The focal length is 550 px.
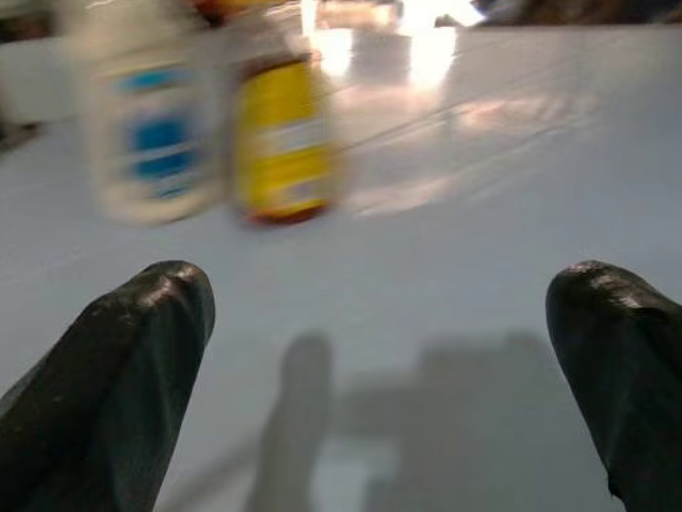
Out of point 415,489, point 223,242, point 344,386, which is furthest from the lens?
point 223,242

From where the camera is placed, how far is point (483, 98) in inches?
17.99

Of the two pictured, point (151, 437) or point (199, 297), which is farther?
point (199, 297)

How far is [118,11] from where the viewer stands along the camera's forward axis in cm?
25.4

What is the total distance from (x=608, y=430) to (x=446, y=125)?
13.63 inches

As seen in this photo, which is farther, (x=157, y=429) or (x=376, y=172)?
(x=376, y=172)

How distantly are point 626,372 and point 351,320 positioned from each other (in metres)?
0.14

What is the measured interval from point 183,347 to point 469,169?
10.68 inches

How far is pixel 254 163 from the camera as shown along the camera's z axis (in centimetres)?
27.5

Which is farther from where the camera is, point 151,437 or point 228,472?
point 228,472

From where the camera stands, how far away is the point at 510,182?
1.026 feet

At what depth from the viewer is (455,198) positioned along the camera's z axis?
0.29 meters

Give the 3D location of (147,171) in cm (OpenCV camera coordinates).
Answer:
(-10.0, -4.3, 28.3)

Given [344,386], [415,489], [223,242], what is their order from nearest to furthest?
[415,489], [344,386], [223,242]

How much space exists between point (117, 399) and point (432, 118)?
1.262 ft

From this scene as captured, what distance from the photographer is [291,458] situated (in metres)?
0.16

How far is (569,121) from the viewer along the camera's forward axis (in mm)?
397

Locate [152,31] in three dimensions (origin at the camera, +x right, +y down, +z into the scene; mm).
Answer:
(-90, -107, 261)

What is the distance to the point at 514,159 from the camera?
1.123 ft

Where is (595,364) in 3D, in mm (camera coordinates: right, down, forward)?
(39, 17, 84)

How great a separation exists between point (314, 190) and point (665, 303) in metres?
0.22

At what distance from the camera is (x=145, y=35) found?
10.23 inches
